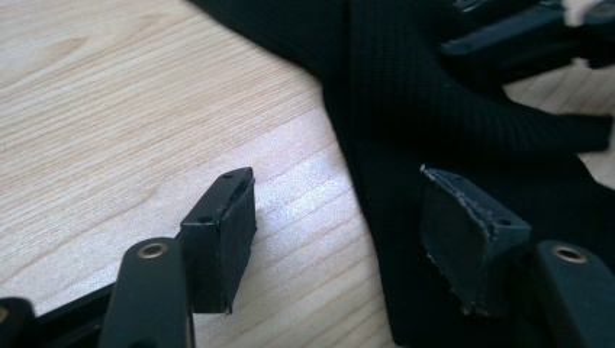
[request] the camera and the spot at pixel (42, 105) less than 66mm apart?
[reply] Nope
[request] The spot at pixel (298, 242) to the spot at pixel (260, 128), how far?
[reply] Estimated: 50mm.
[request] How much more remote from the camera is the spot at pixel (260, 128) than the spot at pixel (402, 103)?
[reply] The spot at pixel (260, 128) sits 30mm further back.
